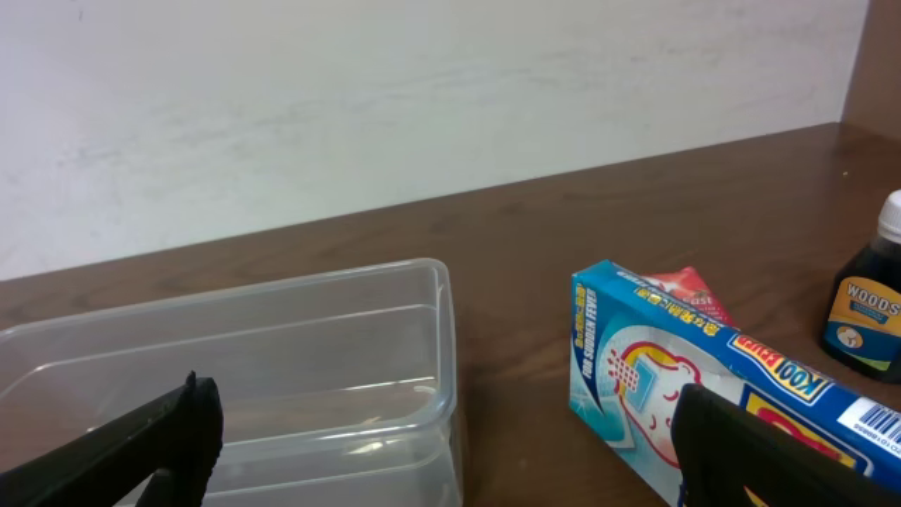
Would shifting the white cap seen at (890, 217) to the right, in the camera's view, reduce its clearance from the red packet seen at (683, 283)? No
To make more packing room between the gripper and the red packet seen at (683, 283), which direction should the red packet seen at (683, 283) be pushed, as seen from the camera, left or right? Right
